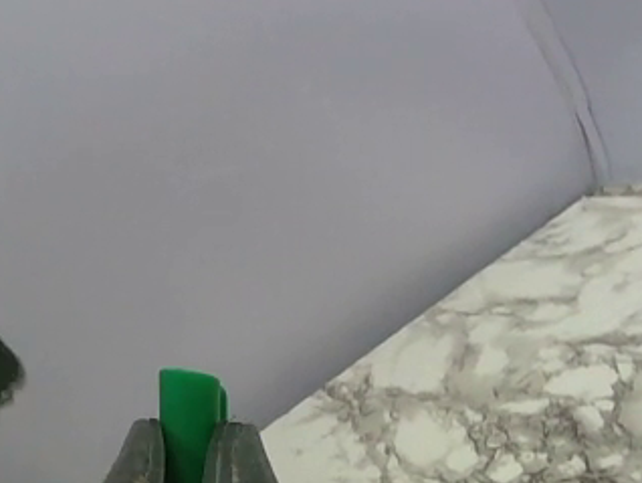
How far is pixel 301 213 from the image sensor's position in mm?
809

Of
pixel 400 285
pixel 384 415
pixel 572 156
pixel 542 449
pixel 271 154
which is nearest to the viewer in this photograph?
pixel 542 449

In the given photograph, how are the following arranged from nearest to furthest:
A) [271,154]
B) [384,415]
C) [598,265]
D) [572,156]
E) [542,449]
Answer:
[542,449]
[384,415]
[598,265]
[271,154]
[572,156]

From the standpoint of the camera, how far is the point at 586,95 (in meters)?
0.892

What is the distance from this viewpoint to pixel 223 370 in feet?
2.586

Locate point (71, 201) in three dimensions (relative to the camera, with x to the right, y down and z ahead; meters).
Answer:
(-0.229, -0.037, 0.721)

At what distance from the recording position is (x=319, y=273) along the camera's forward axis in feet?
2.693

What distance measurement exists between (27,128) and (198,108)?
0.524 ft

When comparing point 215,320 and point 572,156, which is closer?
point 215,320

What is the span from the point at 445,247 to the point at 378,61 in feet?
0.672

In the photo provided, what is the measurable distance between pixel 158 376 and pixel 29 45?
326 millimetres

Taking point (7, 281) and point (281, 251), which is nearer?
point (7, 281)

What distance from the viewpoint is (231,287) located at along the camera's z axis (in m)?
0.786

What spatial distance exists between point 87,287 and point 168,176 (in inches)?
5.11

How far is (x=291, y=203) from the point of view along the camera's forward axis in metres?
0.804

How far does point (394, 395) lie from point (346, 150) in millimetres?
257

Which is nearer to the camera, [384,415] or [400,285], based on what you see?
[384,415]

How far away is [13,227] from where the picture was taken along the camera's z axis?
2.304ft

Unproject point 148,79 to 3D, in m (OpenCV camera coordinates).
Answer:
(-0.160, -0.148, 0.742)

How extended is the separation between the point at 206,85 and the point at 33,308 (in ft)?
0.867

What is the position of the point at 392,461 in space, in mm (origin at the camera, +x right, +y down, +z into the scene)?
(55, 171, 611)

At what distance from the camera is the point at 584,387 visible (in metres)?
0.579

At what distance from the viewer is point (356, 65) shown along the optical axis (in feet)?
2.694
